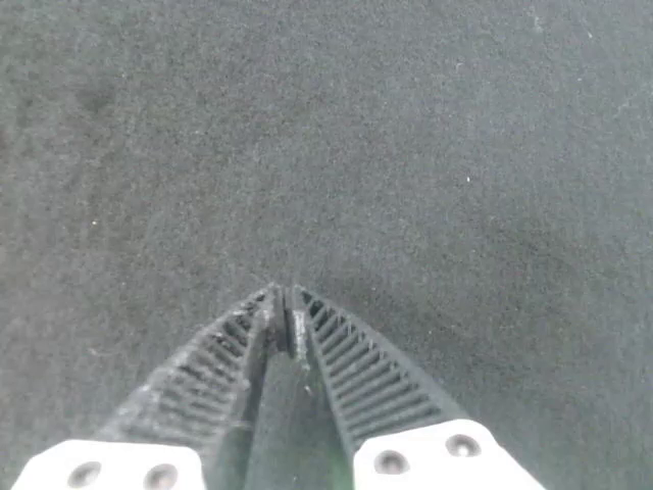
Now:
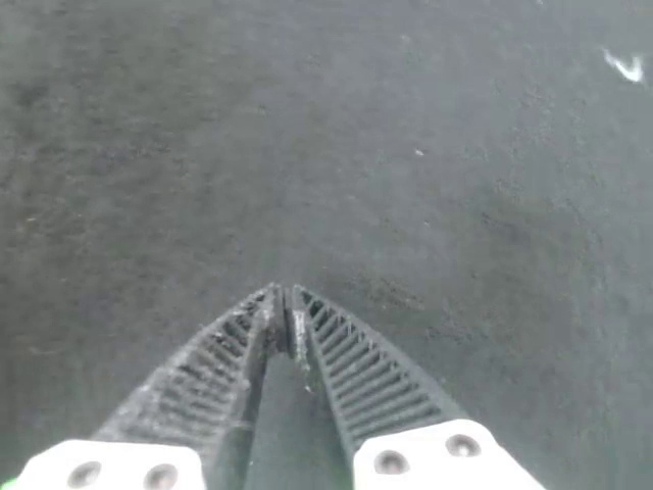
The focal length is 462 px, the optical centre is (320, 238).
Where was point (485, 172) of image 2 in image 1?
[530, 201]
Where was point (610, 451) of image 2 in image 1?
[639, 489]
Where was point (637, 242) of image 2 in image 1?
out of view
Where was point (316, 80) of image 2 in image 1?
[370, 101]
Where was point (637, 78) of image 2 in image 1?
out of view
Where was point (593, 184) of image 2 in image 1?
[637, 220]
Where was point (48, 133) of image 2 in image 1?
[113, 140]
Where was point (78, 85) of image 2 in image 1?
[143, 95]
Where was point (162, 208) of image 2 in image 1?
[216, 219]
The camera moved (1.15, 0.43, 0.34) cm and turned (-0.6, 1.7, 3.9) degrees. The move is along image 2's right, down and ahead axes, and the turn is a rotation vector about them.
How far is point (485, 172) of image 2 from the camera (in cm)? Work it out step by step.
Same point in image 1: (530, 201)
Lens distortion: small
With the camera's turn undone = (530, 201) rotated by (0.6, -1.7, -3.9) degrees = (511, 183)
Disparity in x = 511 - 485 = 26 px
Pixels from centre = 511 - 320 = 191 px
Depth = (focal length * move right - pixels from centre * move ahead) / disparity = (462 * 1.15 - 191 * 0.34) / 26 = (531.3 - 64.94) / 26 = 466.36 / 26 = 17.9 cm
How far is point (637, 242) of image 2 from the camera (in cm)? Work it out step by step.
Same point in image 1: out of view, so can't triangulate
Depth by eye ≈ 18.8 cm
